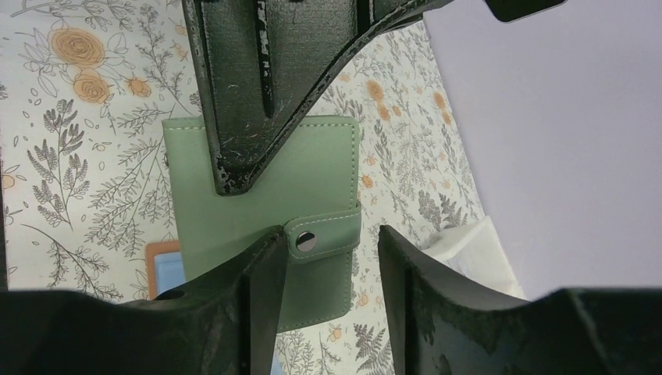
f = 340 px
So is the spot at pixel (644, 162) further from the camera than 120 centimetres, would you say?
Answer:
no
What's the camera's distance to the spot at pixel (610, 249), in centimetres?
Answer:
54.1 centimetres
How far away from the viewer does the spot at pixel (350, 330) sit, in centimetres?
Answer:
40.0 centimetres
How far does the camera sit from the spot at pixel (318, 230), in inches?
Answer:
5.9 inches
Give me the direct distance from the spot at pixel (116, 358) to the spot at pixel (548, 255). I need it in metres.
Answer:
0.713 metres
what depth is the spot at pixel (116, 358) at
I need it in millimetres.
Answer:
40 millimetres
